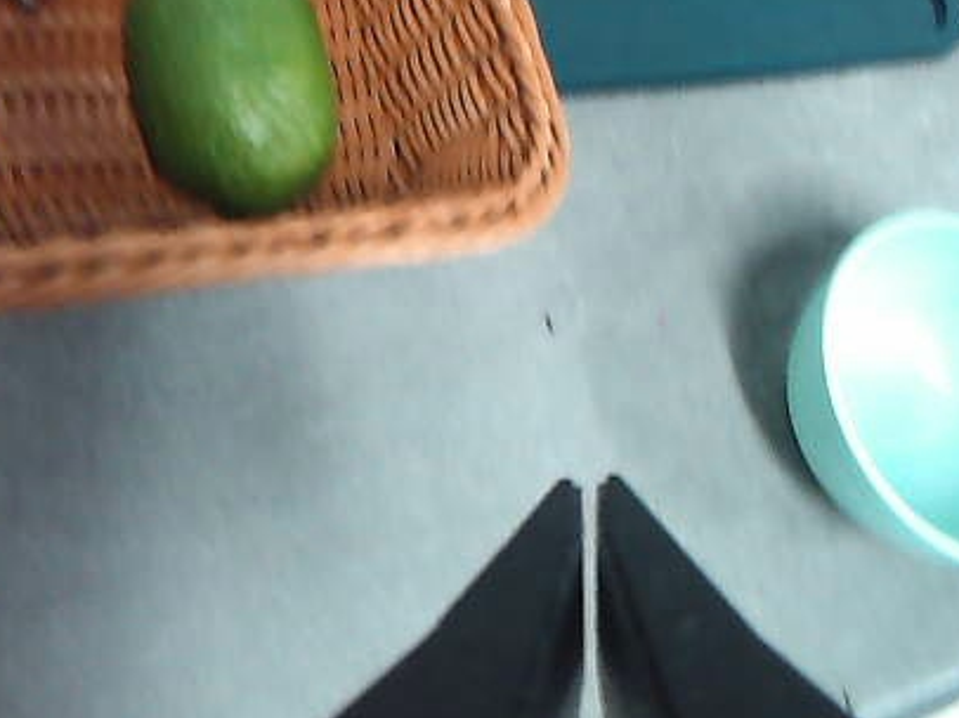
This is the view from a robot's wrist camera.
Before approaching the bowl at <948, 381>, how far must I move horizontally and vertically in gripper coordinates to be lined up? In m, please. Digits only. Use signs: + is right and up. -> [0.139, -0.125]
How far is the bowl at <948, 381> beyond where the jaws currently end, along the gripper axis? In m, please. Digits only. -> 0.274
